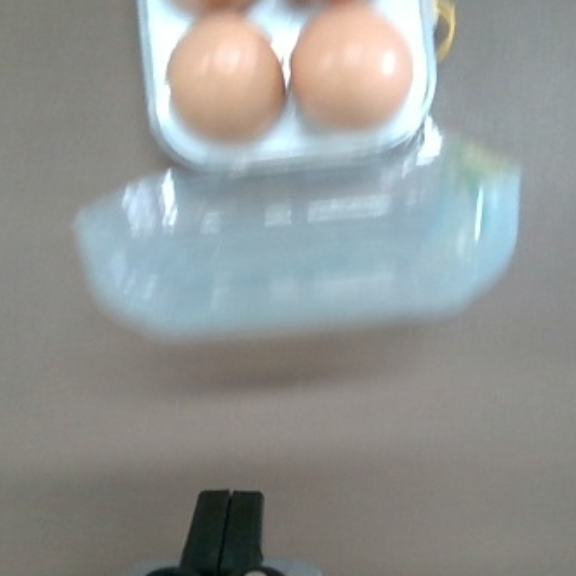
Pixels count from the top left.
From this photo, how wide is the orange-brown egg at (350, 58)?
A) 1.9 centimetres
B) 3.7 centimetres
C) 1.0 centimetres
B
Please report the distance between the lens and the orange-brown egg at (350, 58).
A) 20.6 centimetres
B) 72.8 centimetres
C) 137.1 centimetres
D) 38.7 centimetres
A
